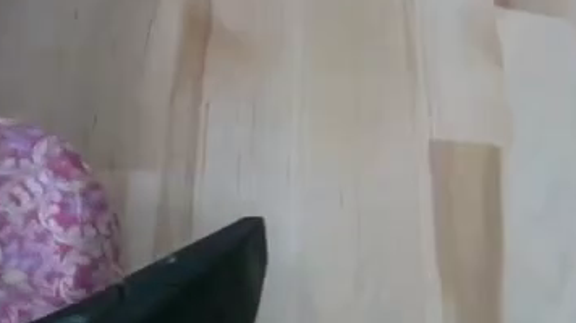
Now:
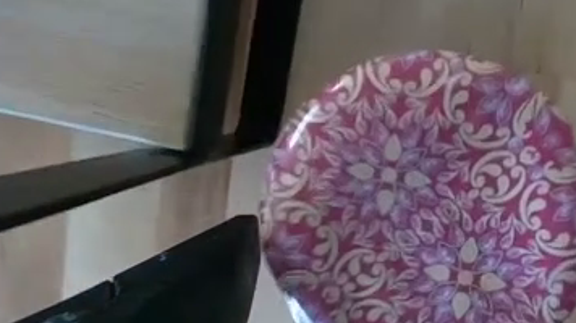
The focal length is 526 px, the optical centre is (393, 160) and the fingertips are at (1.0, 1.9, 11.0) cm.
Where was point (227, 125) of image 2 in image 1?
out of view
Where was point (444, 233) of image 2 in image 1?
out of view
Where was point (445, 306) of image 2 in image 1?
out of view
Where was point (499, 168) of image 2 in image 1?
[21, 187]
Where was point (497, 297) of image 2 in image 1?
[19, 287]
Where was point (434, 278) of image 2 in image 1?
out of view
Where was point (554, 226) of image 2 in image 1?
[66, 223]
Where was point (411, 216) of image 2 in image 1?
out of view
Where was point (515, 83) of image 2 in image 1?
[34, 129]
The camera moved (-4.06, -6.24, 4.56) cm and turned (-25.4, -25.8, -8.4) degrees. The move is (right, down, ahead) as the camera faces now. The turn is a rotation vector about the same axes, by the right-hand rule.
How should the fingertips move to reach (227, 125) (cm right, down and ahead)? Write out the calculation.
Match in image 1: out of view, so can't triangulate
Depth by eye ≈ 10.6 cm
Right of the camera = (x − centre x) × depth ÷ focal length = (227 − 393) × 10.6 ÷ 526 = -3.3 cm
Down from the camera = (y − centre y) × depth ÷ focal length = (125 − 160) × 10.6 ÷ 526 = -0.7 cm
From the fingertips = (right, down, depth) − fingertips = (-3.3, -0.7, 10.6) − (1.0, 1.9, 11.0) = (-4.3, -2.6, -0.4) cm
If I closed now, would that point be between the fingertips? no
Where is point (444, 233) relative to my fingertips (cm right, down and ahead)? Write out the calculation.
Match in image 1: out of view, so can't triangulate
Depth by eye ≈ 9.5 cm
Right of the camera = (x − centre x) × depth ÷ focal length = (444 − 393) × 9.5 ÷ 526 = 0.9 cm
Down from the camera = (y − centre y) × depth ÷ focal length = (233 − 160) × 9.5 ÷ 526 = 1.3 cm
From the fingertips = (right, down, depth) − fingertips = (0.9, 1.3, 9.5) − (1.0, 1.9, 11.0) = (-0.1, -0.6, -1.5) cm
If I closed now, would that point be between the fingertips? maybe
